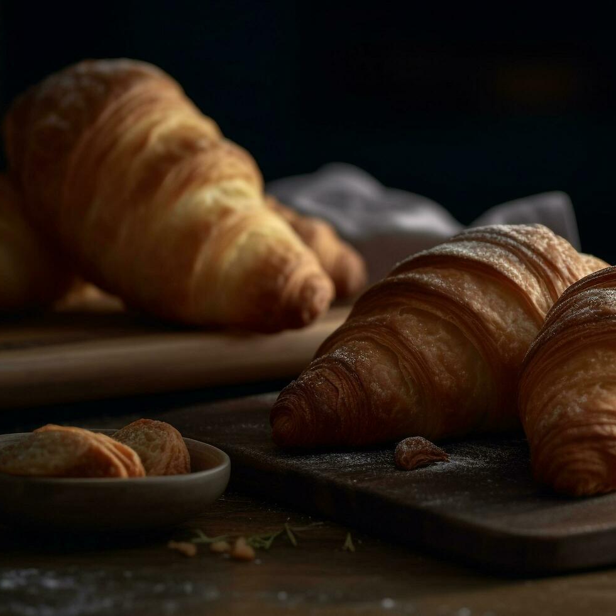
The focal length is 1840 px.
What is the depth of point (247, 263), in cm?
91.0
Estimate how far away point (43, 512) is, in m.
0.618
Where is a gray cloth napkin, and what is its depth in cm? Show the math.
Position in the image: (403, 212)
Edges: (267, 191), (577, 227)
Size in the image = √((577 - 267)² + (227 - 191)²) = 312 px
Real size ≈ 18.7 cm
Distance from the camera = focal length × real size / size in the image = 1840 × 18.7 / 312 = 110.3 cm
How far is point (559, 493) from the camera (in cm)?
65.0
